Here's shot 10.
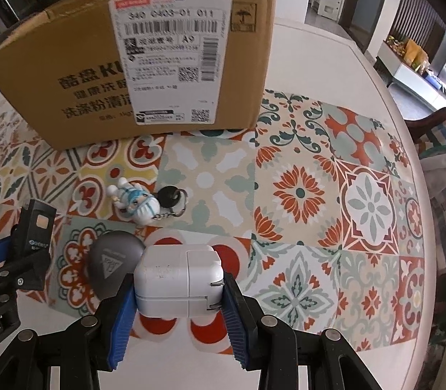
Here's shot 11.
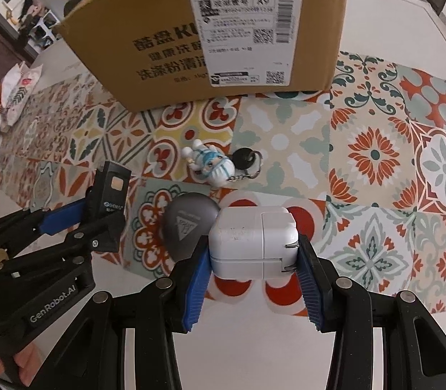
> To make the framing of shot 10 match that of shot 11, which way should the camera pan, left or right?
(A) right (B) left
B
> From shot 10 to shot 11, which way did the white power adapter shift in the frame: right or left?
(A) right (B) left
A
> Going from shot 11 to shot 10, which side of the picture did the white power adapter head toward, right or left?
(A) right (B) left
B
